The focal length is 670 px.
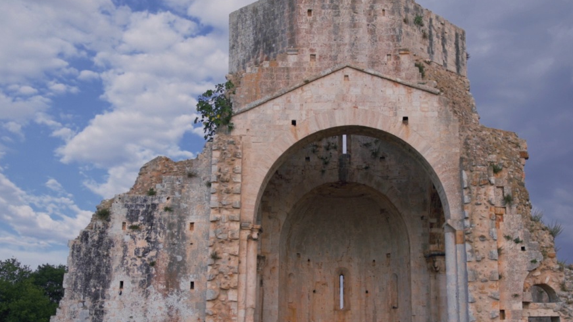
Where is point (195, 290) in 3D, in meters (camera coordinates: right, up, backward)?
(-2.64, -3.76, -19.40)

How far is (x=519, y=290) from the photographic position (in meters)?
18.6

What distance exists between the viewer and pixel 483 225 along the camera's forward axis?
750 inches

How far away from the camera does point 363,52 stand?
83.2 ft

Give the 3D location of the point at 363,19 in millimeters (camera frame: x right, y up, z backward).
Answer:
(2961, 5437, -25656)

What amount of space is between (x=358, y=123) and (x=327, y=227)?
764 centimetres

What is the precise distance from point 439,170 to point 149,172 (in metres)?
9.04

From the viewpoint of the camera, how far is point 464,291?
1895 cm

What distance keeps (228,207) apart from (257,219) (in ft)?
13.7

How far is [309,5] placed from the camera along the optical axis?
84.8 feet

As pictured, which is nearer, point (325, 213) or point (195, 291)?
point (195, 291)

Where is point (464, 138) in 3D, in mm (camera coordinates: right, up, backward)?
(5424, 697, -20115)

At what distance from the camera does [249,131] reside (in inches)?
816

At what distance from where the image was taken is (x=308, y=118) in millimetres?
20625

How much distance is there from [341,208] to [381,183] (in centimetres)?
256

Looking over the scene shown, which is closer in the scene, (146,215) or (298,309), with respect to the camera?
(146,215)

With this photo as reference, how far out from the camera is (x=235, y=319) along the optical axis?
18946 mm

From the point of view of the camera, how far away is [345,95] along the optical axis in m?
20.7

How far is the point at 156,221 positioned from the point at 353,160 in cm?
840

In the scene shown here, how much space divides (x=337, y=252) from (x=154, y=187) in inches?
361

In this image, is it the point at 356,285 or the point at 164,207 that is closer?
the point at 164,207
